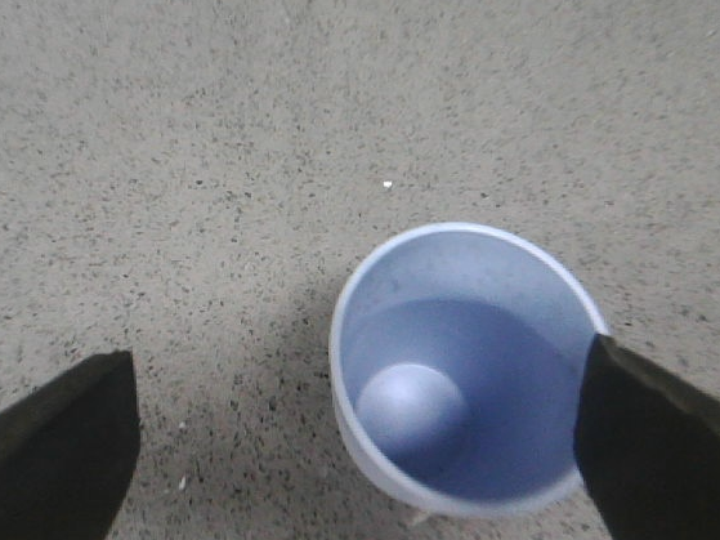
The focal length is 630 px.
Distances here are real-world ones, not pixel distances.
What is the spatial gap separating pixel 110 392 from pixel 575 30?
14.53 inches

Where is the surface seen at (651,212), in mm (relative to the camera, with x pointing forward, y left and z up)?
(329, -151, 30)

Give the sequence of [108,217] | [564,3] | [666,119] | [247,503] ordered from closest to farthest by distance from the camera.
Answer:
[247,503], [108,217], [666,119], [564,3]

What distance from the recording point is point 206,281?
29.2 centimetres

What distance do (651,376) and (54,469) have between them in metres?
0.08

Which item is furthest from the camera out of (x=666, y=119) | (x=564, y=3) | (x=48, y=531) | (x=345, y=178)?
(x=564, y=3)

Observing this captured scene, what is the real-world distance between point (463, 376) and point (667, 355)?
0.10 meters

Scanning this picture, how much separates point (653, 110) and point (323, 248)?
208 millimetres

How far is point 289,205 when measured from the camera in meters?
0.31

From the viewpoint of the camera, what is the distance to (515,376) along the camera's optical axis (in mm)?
229

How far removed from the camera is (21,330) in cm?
27.5

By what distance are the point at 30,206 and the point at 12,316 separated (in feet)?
0.18

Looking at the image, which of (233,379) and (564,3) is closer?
(233,379)

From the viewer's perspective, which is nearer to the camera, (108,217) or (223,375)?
(223,375)

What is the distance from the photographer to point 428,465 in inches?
10.49

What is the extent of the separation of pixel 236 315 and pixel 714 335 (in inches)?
8.80

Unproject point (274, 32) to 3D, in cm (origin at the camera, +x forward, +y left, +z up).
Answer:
(36.0, 4.9, 13.7)

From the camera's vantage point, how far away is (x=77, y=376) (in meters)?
0.09

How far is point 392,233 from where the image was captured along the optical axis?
0.31m

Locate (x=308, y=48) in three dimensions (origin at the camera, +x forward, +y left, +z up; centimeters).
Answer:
(35.7, 2.9, 12.6)

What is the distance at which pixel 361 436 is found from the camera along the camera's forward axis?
0.538ft

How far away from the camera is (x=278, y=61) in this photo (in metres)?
0.35
